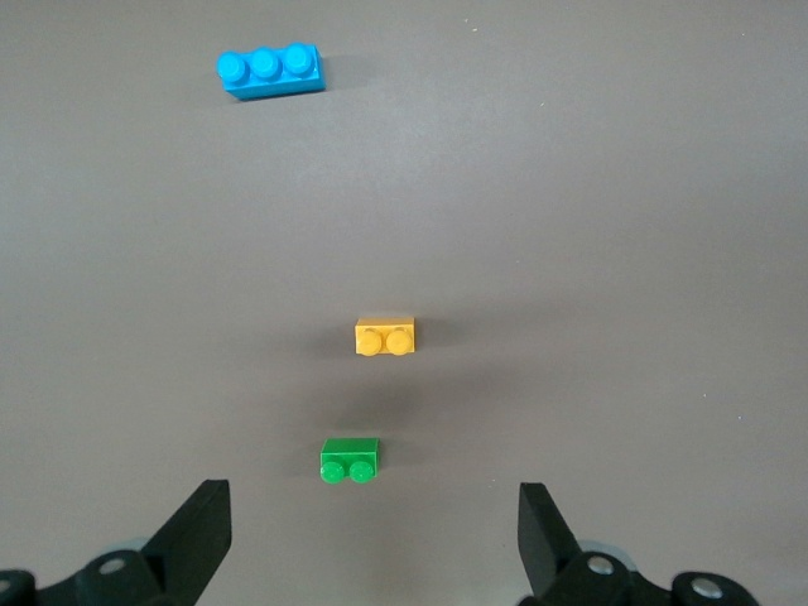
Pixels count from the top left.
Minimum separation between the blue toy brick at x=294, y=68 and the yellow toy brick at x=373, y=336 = 23.7cm
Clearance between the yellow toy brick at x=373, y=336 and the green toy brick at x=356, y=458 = 11.6cm
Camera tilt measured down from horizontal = 80 degrees
